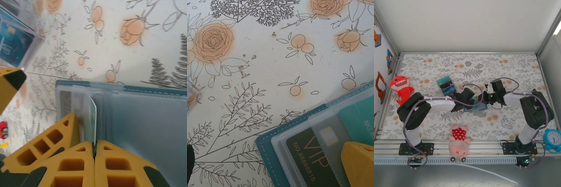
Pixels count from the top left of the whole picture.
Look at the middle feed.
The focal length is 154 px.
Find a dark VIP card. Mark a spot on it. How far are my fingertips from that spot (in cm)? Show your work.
Where the fingertips would meet: pixel (267, 150), depth ≈ 9.3 cm
Dark VIP card: pixel (308, 152), depth ≈ 9.9 cm
Forward = object depth - fingertip depth = 9.9 - 9.3 = 0.6 cm
Right of the fingertips ≈ 2.7 cm
Down from the fingertips ≈ 0.3 cm
Distance = √(forward² + right² + down²) = √(0.6² + 2.7² + 0.3²) = 2.8 cm
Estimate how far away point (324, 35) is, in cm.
12.4
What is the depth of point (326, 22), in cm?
12.6
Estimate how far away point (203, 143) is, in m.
0.12
